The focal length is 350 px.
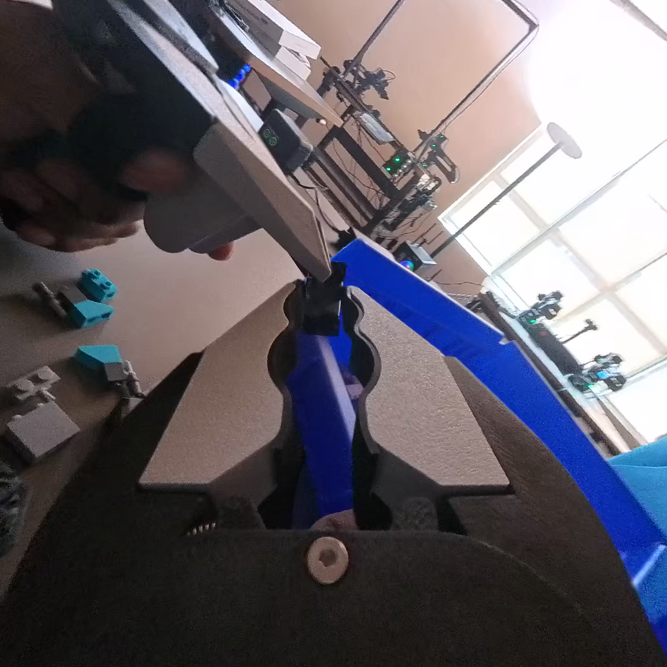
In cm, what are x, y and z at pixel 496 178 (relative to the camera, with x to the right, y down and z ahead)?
(159.5, -152.4, 341.3)

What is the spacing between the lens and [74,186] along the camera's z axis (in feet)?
0.47

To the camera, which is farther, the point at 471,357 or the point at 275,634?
the point at 471,357

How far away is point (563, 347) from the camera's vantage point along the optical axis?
89.21 inches

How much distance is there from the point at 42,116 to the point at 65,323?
90 millimetres

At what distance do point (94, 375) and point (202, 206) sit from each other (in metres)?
0.10

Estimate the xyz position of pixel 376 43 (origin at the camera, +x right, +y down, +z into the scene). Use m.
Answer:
(0.408, -2.783, 3.264)

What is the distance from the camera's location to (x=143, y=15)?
0.385ft

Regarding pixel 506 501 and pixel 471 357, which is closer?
pixel 506 501

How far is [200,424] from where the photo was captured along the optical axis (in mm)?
75

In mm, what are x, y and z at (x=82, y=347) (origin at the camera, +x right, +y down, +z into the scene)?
(-115, 6, 161)

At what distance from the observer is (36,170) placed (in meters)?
0.14

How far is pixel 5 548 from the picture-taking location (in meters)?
0.11

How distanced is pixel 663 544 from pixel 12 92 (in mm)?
485

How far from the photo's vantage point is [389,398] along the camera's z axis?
8.3 centimetres

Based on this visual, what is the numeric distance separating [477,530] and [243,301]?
24.4 centimetres

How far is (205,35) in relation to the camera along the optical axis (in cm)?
100.7

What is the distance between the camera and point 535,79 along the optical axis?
300.2 centimetres

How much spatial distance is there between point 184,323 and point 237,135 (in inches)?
5.34

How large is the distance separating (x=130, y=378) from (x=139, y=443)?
11.6 centimetres
